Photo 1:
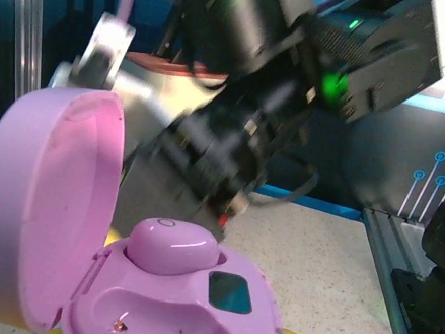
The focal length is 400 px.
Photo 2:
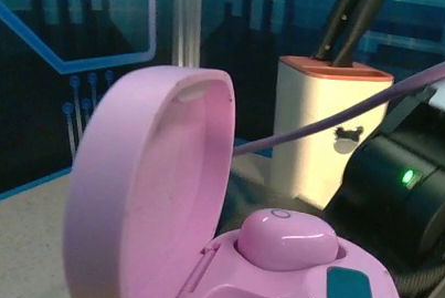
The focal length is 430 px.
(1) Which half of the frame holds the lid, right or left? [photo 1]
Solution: left
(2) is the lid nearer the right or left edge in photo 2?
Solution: left
